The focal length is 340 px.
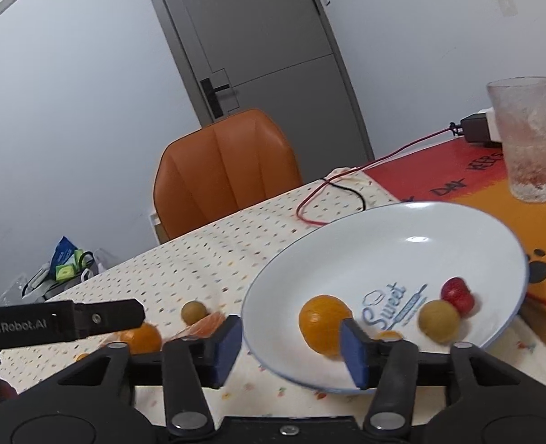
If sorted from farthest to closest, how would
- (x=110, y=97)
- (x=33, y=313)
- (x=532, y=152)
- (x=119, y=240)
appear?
(x=119, y=240), (x=110, y=97), (x=532, y=152), (x=33, y=313)

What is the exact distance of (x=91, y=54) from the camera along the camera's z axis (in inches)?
64.48

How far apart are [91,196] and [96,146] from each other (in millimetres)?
323

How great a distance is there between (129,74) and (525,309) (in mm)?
2066

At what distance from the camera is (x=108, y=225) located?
199.4 cm

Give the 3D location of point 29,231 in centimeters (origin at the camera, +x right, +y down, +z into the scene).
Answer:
(-172.0, 3.5, 192.9)

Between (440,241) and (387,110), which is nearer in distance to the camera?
(440,241)

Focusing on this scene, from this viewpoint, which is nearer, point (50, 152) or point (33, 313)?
point (33, 313)

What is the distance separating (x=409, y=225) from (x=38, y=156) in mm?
2278

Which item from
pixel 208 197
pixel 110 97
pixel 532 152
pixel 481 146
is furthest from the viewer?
pixel 110 97

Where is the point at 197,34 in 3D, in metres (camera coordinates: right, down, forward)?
(-0.439, -1.068, 1.678)

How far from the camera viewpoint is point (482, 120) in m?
0.436

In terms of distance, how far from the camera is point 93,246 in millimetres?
2022

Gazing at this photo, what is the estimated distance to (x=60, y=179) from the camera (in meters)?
1.857

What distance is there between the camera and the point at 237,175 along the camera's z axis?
3.556 feet

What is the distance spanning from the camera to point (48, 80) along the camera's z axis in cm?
164.2

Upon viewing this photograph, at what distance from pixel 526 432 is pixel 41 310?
17.9 cm

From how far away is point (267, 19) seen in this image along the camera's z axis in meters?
1.686

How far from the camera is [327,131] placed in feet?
6.370

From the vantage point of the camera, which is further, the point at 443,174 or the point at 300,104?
the point at 300,104

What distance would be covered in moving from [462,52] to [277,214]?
2.500 ft

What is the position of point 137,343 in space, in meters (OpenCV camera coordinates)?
(-0.129, 0.111, 0.284)

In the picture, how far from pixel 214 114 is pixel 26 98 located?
130.2 cm
